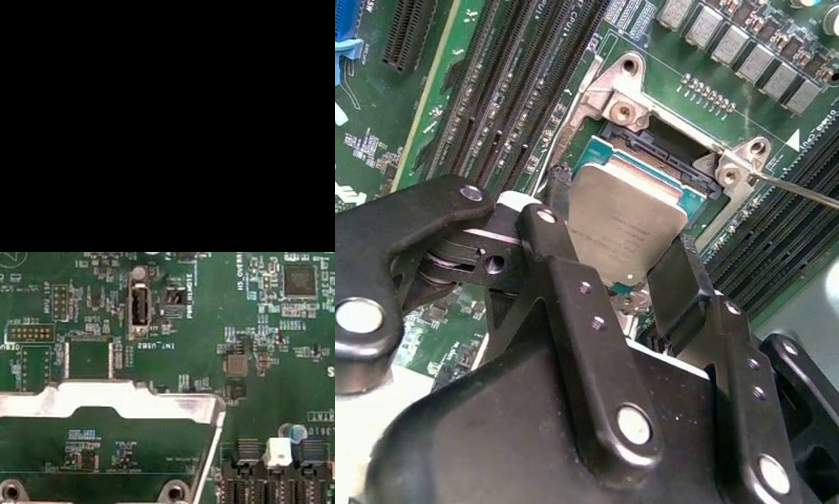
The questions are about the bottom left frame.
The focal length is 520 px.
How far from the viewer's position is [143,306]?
17.2 centimetres

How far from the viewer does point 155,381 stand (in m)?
0.18

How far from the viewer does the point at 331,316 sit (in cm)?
19.4

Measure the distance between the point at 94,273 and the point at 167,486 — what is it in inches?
3.08

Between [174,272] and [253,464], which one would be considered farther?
[174,272]

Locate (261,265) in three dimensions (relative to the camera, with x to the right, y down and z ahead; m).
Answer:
(0.032, -0.039, 0.193)

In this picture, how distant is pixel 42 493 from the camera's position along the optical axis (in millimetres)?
168

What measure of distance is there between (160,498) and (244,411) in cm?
4.2

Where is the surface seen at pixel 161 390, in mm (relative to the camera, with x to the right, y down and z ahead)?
(-2, 4, 181)

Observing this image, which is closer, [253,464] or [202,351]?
[253,464]

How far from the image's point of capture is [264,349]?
0.19 m

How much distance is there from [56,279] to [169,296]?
0.04 m

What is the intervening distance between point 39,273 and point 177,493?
90 mm

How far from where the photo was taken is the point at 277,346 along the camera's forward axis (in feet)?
0.62

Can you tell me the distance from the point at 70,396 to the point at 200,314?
54 mm

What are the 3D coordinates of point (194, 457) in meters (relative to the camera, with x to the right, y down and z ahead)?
(0.009, 0.027, 0.178)

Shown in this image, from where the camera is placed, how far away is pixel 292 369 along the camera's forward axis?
188 mm

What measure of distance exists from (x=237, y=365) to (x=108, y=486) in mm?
60

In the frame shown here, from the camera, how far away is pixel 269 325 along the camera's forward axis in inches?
7.47

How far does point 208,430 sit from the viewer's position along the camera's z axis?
181 millimetres
